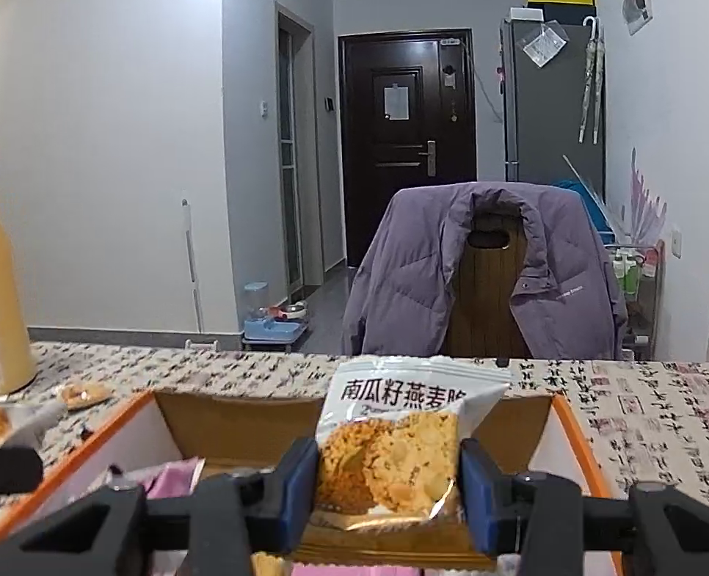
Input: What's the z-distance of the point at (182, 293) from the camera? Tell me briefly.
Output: About 296 centimeters.
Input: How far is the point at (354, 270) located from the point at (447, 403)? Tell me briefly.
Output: It comes to 469 centimeters.
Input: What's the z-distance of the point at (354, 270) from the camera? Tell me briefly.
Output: Maybe 483 centimeters.
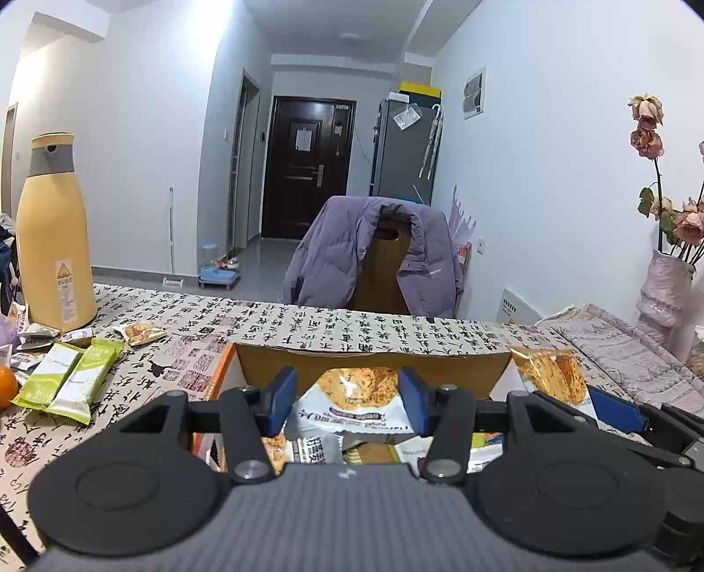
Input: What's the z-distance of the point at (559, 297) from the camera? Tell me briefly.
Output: About 107 centimeters.
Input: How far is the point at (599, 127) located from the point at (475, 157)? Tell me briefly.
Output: It comes to 119 centimeters.
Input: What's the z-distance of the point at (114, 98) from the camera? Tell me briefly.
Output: Maybe 196 centimeters.
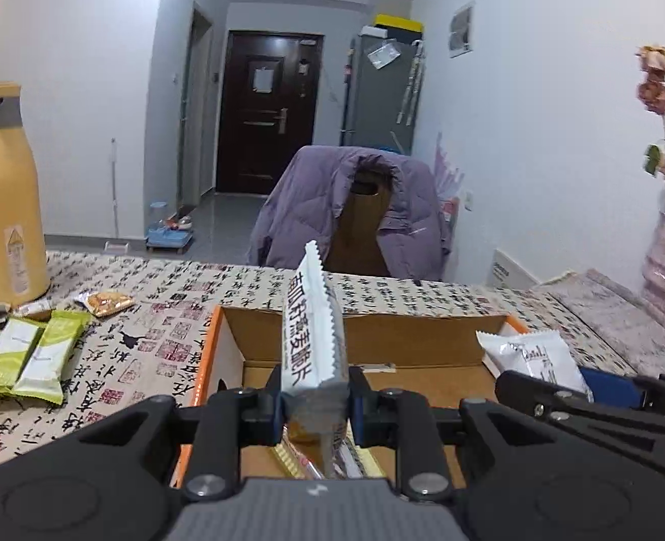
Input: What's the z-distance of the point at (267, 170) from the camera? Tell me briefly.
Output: About 461 centimeters.
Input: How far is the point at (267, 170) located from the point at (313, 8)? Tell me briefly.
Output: It comes to 216 centimeters.
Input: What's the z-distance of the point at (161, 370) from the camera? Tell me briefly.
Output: Maybe 35 centimeters.
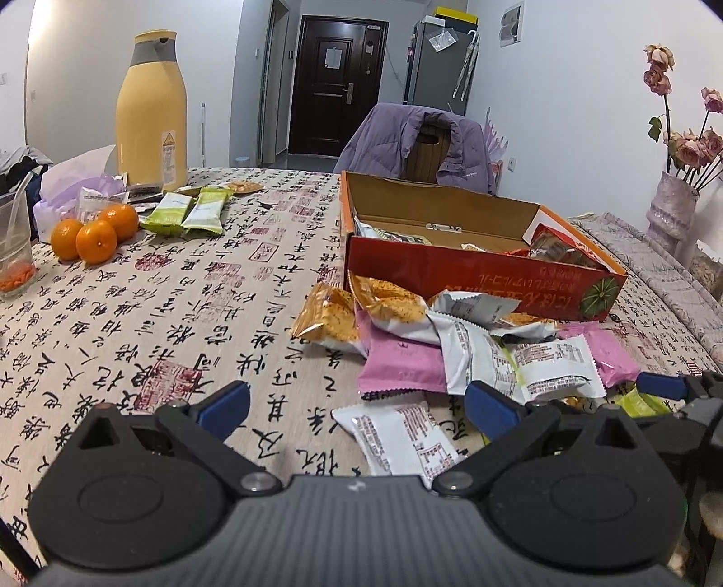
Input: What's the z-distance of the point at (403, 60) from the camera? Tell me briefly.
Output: About 376 centimeters.
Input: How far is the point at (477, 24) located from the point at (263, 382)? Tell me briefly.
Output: It comes to 350 centimeters.
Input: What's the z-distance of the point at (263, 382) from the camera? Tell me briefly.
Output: Maybe 22 centimeters.
